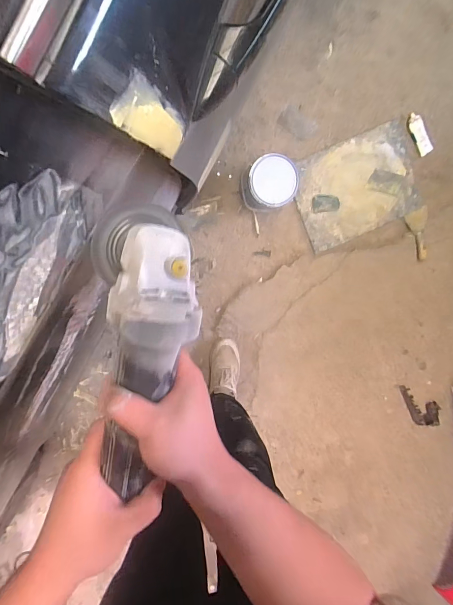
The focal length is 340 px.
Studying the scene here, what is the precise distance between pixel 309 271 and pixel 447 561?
147.4 cm

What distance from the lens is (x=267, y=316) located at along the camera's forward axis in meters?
1.27

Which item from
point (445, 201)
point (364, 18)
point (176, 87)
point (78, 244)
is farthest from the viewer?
point (445, 201)

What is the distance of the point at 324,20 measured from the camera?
1116 mm

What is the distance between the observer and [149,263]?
0.27 m

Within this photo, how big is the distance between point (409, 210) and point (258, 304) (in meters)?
0.66

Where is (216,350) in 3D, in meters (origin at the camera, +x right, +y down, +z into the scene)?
(-0.036, 0.173, 1.214)

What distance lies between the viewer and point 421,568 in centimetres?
150.4

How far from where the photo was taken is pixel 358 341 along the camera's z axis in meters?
1.30

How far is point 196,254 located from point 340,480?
1109 millimetres

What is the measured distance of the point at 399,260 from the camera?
129.8 centimetres

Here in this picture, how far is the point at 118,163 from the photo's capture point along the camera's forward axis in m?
0.28

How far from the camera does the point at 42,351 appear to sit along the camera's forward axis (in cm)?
37.3

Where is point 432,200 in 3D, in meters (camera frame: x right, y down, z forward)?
(0.781, -0.386, 1.283)

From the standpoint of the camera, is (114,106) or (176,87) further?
(176,87)

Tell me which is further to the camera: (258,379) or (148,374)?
(258,379)

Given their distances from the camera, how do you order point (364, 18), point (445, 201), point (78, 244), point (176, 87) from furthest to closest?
point (445, 201) → point (364, 18) → point (78, 244) → point (176, 87)

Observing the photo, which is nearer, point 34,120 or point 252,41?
point 34,120

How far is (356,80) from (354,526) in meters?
1.73

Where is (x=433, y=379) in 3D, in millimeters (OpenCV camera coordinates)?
(845, 314, 1385)

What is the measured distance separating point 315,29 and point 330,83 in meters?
0.17

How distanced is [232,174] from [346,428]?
1.09 meters

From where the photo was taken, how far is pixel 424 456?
143.6 cm
